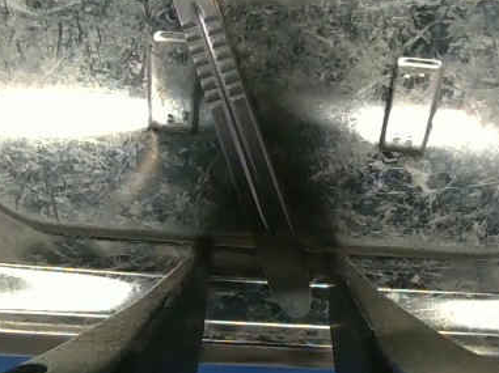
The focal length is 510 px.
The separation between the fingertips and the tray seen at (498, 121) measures 0.074 metres.
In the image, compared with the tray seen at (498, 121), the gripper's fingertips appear lower.
